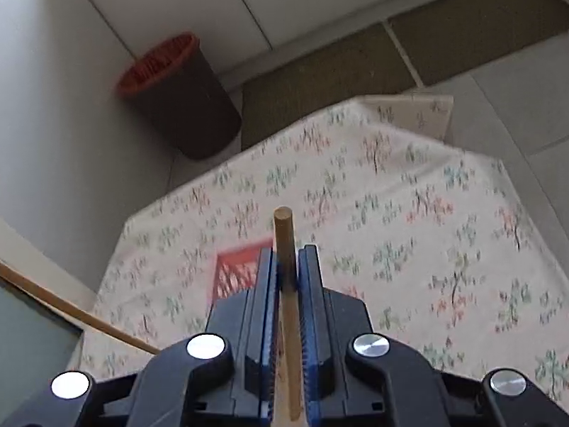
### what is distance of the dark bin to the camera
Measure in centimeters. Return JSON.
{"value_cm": 106.7}

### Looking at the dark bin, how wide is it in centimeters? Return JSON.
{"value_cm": 22.2}

